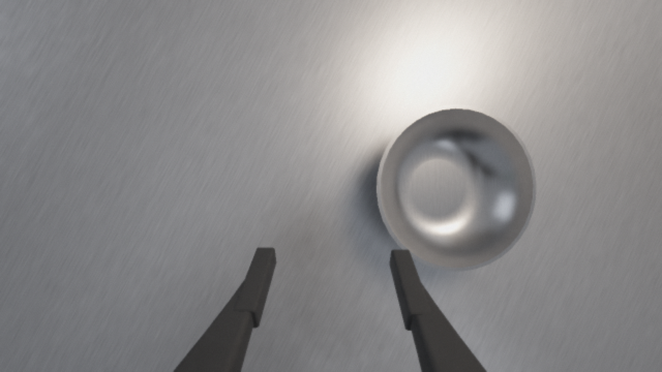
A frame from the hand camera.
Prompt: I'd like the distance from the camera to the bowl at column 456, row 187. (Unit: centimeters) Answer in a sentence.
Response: The estimated depth of the bowl at column 456, row 187 from the camera is 24.7cm.

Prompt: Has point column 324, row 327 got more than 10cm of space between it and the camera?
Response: Yes

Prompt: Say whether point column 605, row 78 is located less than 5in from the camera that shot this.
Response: No

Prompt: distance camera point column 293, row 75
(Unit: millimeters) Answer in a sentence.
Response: Looking through the camera, point column 293, row 75 is about 239mm away.

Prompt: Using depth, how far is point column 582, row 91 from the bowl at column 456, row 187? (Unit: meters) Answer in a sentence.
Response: Between point column 582, row 91 and the bowl at column 456, row 187, the distance is 0.165m.

